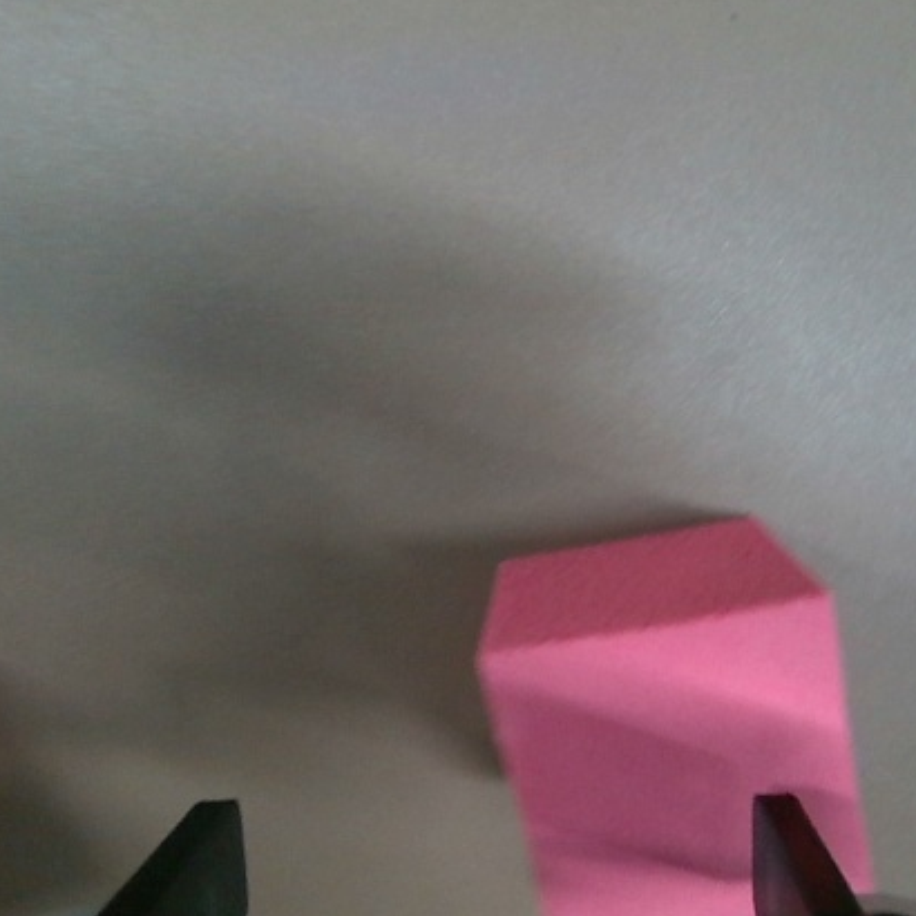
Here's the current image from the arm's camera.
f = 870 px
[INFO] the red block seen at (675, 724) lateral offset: right: 30 millimeters
